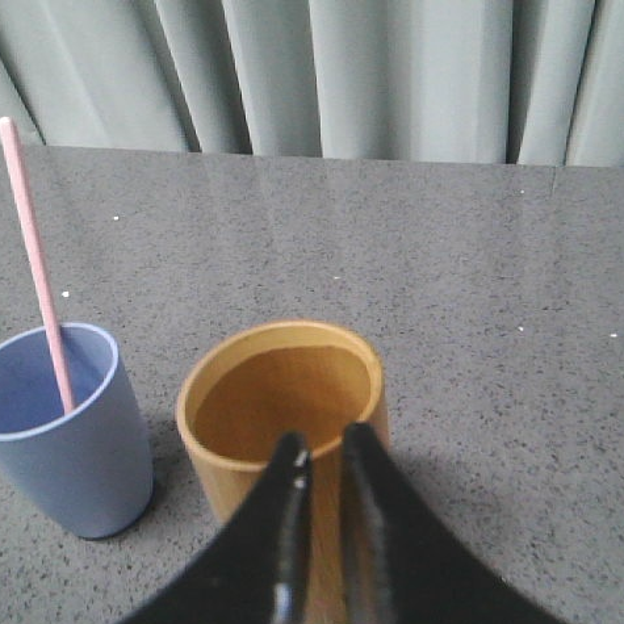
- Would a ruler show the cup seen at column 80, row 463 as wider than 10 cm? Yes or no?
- no
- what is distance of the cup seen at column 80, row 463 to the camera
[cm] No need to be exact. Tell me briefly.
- 31 cm, roughly.
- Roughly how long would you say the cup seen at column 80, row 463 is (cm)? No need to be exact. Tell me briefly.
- 11 cm end to end.
